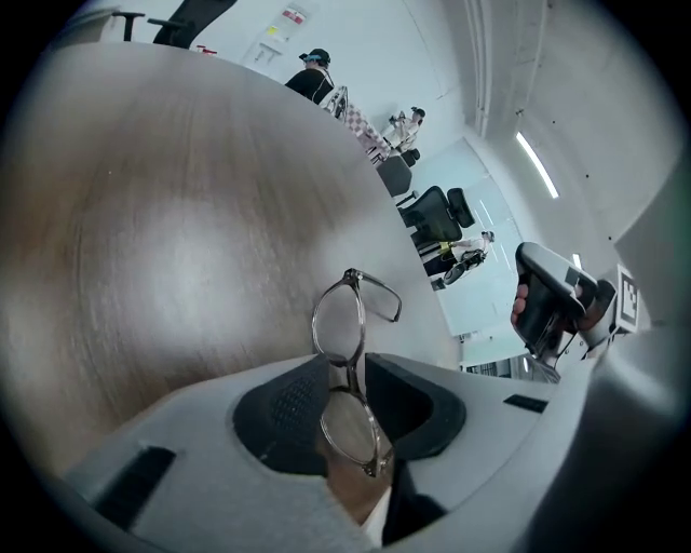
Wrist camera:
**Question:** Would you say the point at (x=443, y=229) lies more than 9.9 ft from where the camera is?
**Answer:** nope

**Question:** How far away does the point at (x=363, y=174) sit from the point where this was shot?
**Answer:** approximately 1.2 ft

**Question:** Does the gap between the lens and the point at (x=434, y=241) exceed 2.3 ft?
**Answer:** yep

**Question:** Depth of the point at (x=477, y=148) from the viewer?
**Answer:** approximately 8.0 ft

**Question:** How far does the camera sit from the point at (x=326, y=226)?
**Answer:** approximately 0.6 ft

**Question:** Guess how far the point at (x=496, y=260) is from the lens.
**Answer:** approximately 9.2 ft

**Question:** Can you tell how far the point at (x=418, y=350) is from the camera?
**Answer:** approximately 0.9 ft

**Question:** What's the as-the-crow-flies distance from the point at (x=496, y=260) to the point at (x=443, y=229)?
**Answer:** approximately 9.5 ft

